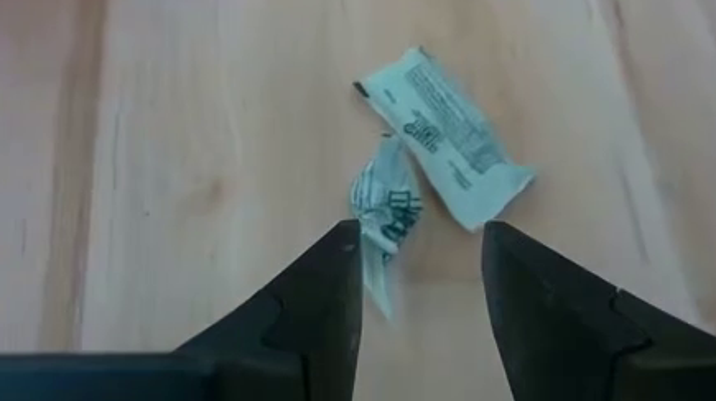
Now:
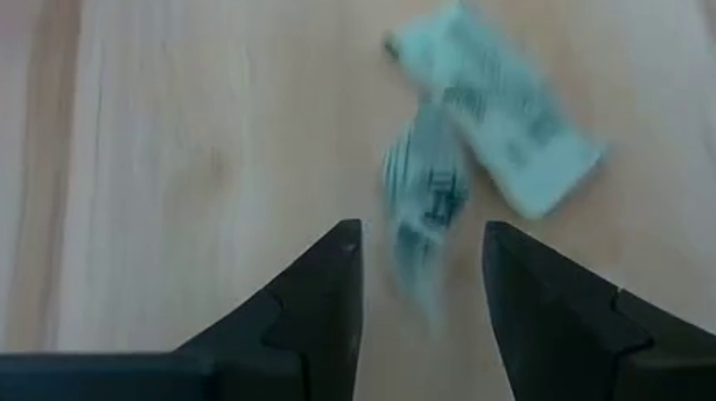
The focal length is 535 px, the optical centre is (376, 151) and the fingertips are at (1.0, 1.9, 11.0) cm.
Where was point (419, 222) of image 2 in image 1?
[380, 233]
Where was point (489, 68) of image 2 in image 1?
[442, 105]
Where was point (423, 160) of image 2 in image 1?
[385, 181]
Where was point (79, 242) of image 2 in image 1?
[100, 255]
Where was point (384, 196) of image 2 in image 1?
[351, 211]
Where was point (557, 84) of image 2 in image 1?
[497, 119]
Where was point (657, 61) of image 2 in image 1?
[581, 102]
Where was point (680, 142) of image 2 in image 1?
[597, 168]
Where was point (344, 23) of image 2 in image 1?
[323, 69]
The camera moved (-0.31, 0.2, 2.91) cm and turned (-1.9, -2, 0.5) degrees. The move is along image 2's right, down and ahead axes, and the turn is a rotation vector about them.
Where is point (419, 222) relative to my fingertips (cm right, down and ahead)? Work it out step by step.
Same point in image 1: (380, 233)
Lens distortion: small
Corrected for the turn = (380, 233) rotated by (1.9, 2, -0.5) degrees = (399, 215)
Disparity in x = 399 − 419 = -20 px
Pixels from centre = 399 − 376 = 23 px
Depth = (focal length × move right − pixels from centre × move ahead) / disparity = (535 × (-0.31) − 23 × 2.91) / (-20) = (-165.85 − 66.93) / (-20) = -232.78 / (-20) = 11.6 cm
Right of the camera = (x − centre x) × depth / focal length = (419 − 376) × 11.6 / 535 = 0.9 cm
Down from the camera = (y − centre y) × depth / focal length = (222 − 151) × 11.6 / 535 = 1.5 cm
Offset = (right, down, depth) − fingertips = (0.9, 1.5, 11.6) − (1.0, 1.9, 11.0) = (-0.1, -0.4, 0.6) cm
Between the fingers? maybe
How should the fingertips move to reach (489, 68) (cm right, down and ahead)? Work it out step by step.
Same point in image 1: (442, 105)
Lens distortion: small
Corrected for the turn = (442, 105) rotated by (1.9, 2, -0.5) degrees = (461, 86)
Disparity in x = 461 − 489 = -28 px
Pixels from centre = 461 − 376 = 85 px
Depth = (focal length × move right − pixels from centre × move ahead) / disparity = (535 × (-0.31) − 85 × 2.91) / (-28) = (-165.85 − 247.35) / (-28) = -413.2 / (-28) = 14.8 cm
Right of the camera = (x − centre x) × depth / focal length = (489 − 376) × 14.8 / 535 = 3.1 cm
Down from the camera = (y − centre y) × depth / focal length = (68 − 151) × 14.8 / 535 = -2.3 cm
Offset = (right, down, depth) − fingertips = (3.1, -2.3, 14.8) − (1.0, 1.9, 11.0) = (2.1, -4.2, 3.8) cm
Between the fingers? no
